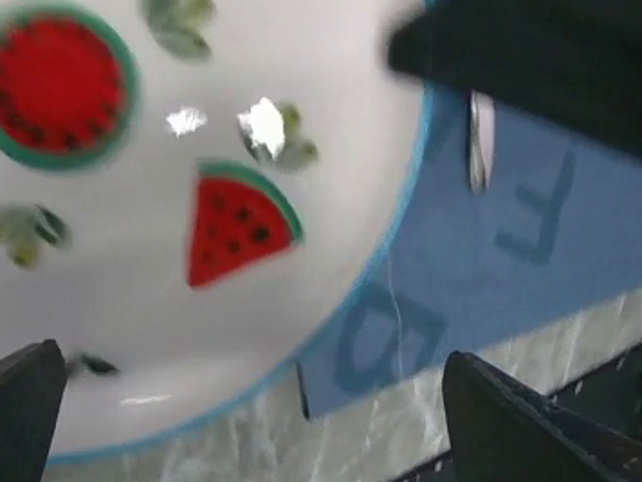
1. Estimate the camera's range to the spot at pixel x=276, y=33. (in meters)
Depth: 0.195 m.
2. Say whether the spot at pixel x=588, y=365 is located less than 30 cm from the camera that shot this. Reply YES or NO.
NO
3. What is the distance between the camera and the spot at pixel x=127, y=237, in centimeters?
I'd say 20.1 cm.
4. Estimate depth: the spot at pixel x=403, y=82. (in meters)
0.200 m.
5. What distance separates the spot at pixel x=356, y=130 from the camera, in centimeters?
The depth is 20.4 cm.
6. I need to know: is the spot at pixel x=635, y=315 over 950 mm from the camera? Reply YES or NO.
NO
